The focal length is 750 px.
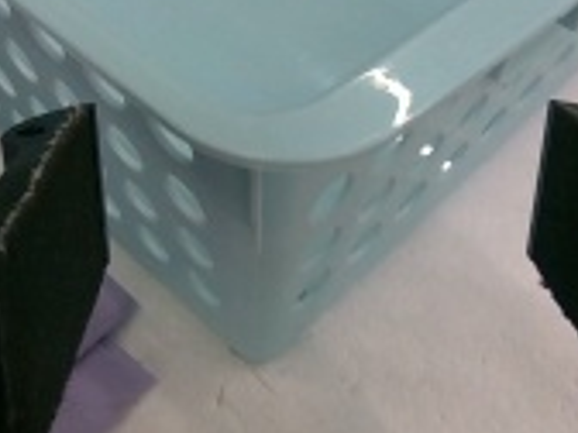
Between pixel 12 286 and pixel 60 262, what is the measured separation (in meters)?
0.013

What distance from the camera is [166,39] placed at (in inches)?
8.44

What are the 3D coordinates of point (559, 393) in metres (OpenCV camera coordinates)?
(0.056, 0.037, 0.159)

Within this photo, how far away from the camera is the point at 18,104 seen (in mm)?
165

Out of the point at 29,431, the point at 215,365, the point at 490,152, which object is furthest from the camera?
the point at 490,152

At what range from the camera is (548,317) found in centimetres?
16.9

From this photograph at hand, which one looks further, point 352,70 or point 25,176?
point 352,70

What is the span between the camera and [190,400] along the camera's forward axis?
15.5 cm

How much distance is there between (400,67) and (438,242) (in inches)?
3.47

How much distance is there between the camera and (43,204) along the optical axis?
82 mm

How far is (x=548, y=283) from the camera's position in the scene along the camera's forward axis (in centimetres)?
10.9

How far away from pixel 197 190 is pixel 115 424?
0.071 m

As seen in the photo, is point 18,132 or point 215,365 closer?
point 18,132

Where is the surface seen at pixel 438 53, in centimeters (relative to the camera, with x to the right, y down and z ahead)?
(2.0, -2.2, 10.0)

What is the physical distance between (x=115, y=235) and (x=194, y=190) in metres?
0.073

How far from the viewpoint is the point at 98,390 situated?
0.155 metres

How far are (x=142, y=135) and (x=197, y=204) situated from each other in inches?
0.48

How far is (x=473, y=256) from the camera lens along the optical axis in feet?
0.583

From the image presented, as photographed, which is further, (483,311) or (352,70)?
(352,70)

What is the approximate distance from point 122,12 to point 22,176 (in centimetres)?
15.1

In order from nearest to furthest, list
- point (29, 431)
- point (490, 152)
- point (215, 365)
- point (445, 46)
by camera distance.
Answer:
point (29, 431) → point (445, 46) → point (215, 365) → point (490, 152)

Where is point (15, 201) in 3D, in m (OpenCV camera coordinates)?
(-0.029, -0.002, 0.077)

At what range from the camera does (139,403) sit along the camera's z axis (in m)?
0.154
